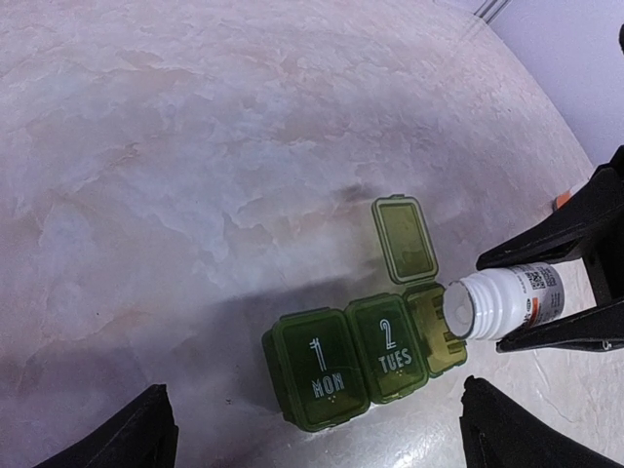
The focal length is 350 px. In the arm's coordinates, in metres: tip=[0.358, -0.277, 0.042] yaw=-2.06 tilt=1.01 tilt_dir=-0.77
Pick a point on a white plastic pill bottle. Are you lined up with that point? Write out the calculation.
White plastic pill bottle: pixel (494, 301)
Spot straight below the gripper: (304, 405)
Error right in the image ≈ 0.071 m
Error up in the image ≈ 0.034 m
Image right, in the arm's axes = (cos(yaw), sin(yaw)) = (cos(-2.06), sin(-2.06)) = (-0.470, -0.883)
Image up, in the arm's axes = (-sin(yaw), cos(yaw)) = (0.883, -0.470)
Move = error right · image right + error up · image up = 0.071 · (-0.470, -0.883) + 0.034 · (0.883, -0.470) = (-0.003, -0.079) m
Target = tip + move = (0.358, -0.277) + (-0.003, -0.079) = (0.355, -0.356) m
Distance to move = √((-0.003)² + (-0.079)²) = 0.079 m
Lined up (within 0.02 m)? 0.079 ≥ 0.02, so no
